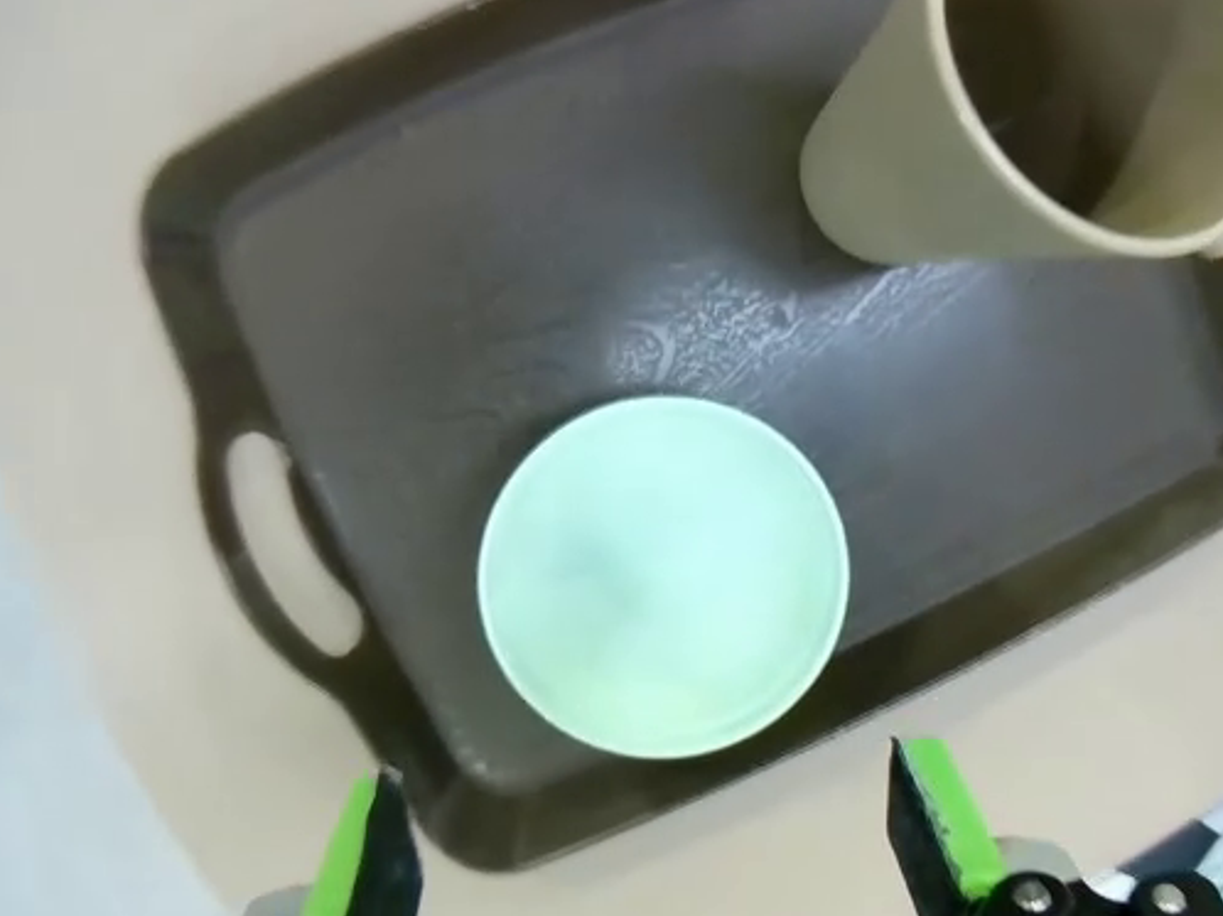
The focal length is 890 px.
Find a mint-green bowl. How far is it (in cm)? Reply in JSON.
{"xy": [664, 575], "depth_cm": 31.5}
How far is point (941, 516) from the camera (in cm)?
33.5
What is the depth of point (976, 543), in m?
0.339
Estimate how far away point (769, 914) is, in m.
0.359
